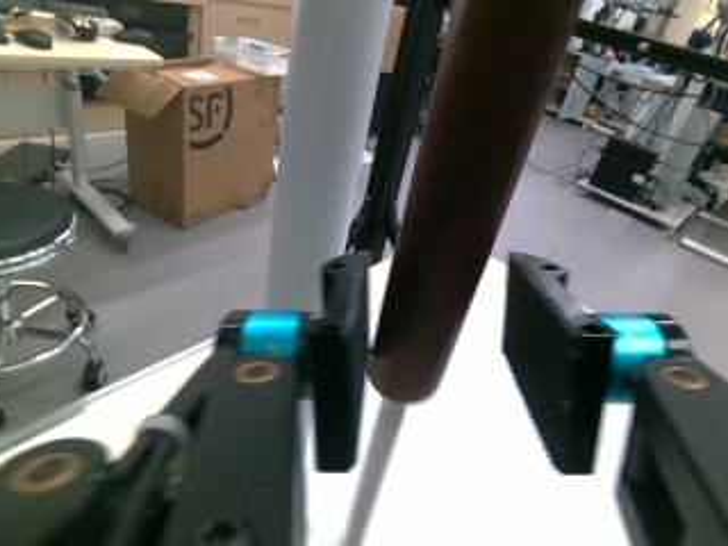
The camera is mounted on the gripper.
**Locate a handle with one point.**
<476, 171>

